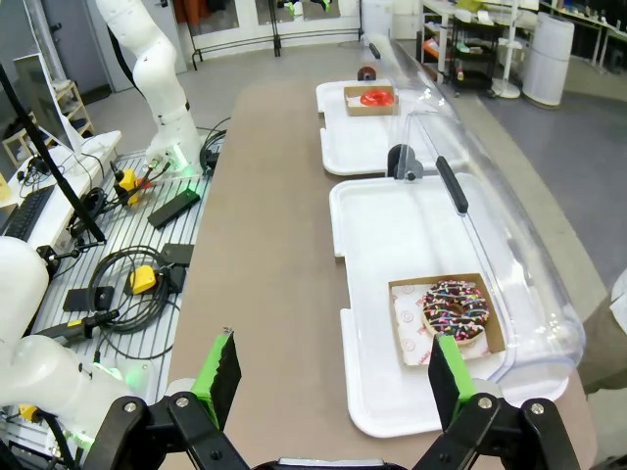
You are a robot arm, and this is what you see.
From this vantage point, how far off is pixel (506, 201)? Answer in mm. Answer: 392
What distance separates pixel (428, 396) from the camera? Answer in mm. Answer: 412
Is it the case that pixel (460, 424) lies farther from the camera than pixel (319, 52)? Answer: no
